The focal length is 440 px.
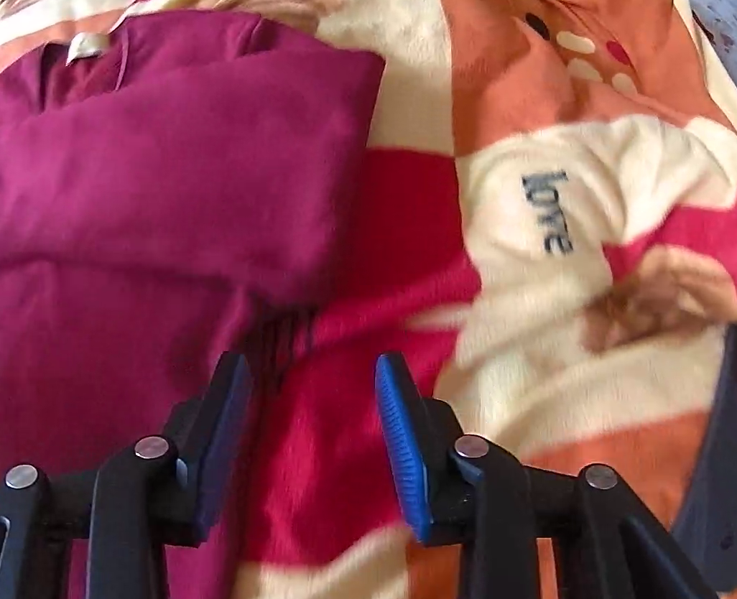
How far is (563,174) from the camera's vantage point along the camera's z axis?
0.767ft

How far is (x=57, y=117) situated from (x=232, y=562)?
0.312m

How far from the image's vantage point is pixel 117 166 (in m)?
0.232

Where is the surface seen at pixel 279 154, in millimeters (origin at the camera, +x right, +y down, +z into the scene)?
(-46, -75, 219)

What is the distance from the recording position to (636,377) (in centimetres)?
20.2

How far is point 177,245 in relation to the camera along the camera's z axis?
0.213 m

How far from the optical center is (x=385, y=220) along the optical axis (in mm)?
226

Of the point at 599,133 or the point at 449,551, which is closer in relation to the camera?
the point at 449,551

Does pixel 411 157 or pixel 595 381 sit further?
pixel 411 157

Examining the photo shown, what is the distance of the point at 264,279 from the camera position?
19.5cm

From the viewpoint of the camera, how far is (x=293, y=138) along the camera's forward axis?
0.722ft

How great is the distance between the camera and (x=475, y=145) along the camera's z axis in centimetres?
25.5

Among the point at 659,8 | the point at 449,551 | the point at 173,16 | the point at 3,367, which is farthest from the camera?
the point at 659,8

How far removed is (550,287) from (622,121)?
0.134m

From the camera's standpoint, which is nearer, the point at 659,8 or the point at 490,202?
the point at 490,202

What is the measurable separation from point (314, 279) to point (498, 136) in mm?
146

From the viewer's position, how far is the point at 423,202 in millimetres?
239

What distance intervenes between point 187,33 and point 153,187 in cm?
11.6

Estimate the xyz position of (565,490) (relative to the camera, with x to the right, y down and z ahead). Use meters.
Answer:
(0.039, 0.038, 0.075)

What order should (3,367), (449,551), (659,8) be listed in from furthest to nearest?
(659,8) > (3,367) > (449,551)

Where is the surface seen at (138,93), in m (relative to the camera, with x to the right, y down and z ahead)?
(-0.149, -0.134, 0.239)

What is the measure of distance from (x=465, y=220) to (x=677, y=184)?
14.5cm

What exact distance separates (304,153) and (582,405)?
0.628 ft
